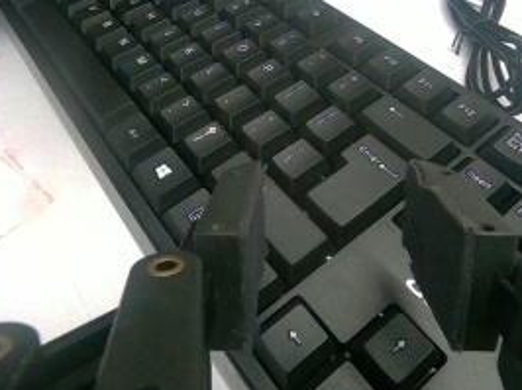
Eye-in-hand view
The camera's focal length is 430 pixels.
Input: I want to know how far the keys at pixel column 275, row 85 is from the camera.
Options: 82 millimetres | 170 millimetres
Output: 170 millimetres
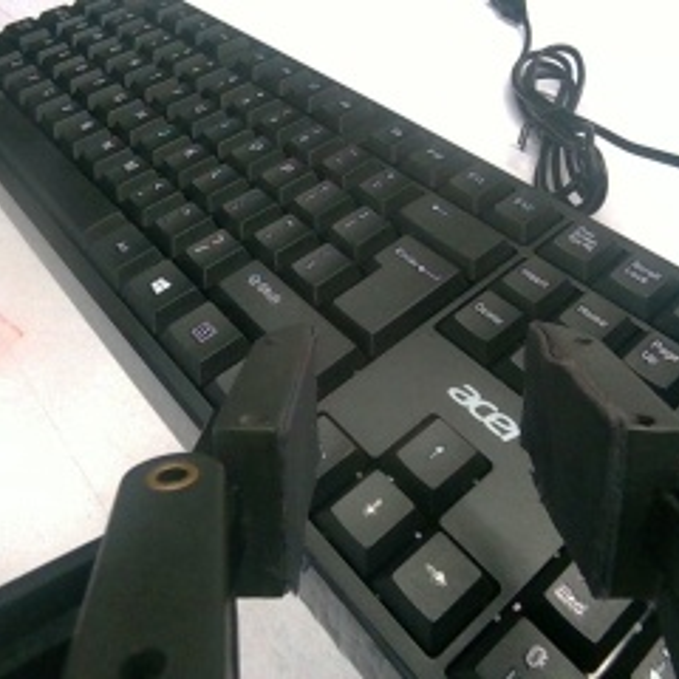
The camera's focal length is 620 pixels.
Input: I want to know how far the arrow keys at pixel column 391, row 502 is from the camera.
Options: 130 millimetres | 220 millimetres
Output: 130 millimetres
